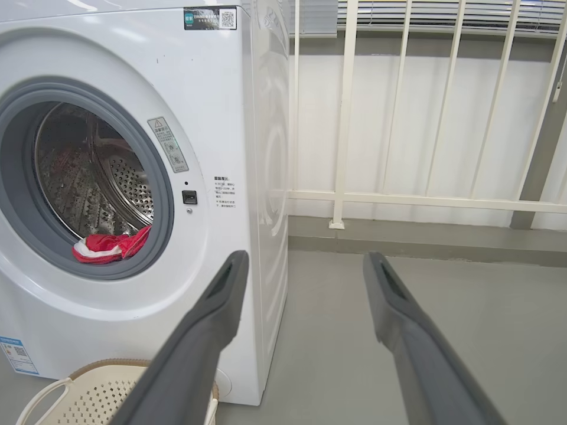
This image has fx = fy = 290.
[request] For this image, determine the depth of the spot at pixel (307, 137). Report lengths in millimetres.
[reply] About 1208 mm
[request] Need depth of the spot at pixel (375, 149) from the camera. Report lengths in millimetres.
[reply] About 1207 mm
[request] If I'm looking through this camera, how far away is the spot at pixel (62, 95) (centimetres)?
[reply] About 42.3 cm
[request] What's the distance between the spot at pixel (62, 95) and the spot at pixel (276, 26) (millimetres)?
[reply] About 366 mm
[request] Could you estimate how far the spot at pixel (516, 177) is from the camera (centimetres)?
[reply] About 119.3 cm
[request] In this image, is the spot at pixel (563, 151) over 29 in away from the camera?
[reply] Yep
